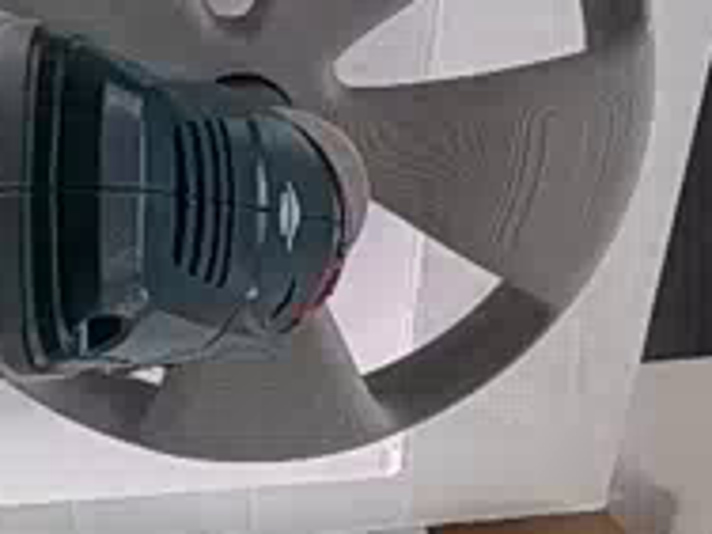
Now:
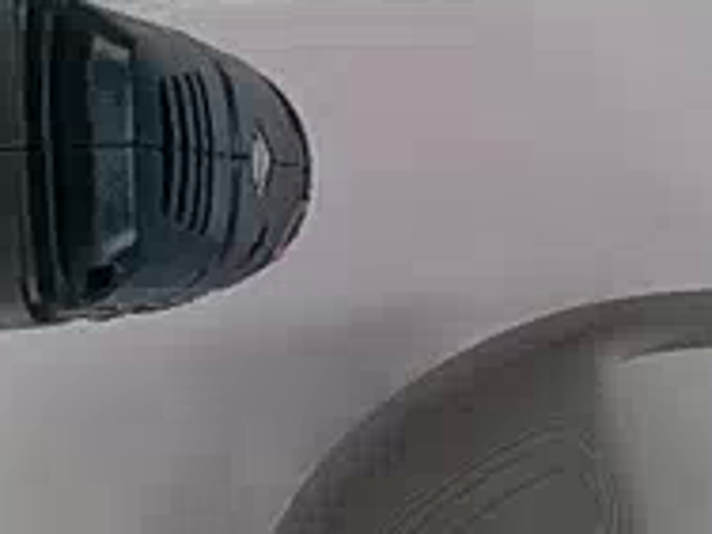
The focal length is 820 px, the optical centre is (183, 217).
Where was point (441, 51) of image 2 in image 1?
out of view
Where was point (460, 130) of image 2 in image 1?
out of view
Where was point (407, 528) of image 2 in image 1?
out of view
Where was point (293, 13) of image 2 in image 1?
out of view
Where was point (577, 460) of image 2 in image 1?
out of view
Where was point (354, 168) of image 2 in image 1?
out of view
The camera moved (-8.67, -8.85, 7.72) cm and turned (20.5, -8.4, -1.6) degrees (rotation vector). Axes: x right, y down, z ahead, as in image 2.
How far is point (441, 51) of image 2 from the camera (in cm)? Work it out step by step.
Same point in image 1: out of view, so can't triangulate
Estimated depth ≈ 29.3 cm
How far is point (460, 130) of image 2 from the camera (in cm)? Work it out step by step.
Same point in image 1: out of view, so can't triangulate
Estimated depth ≈ 29.4 cm
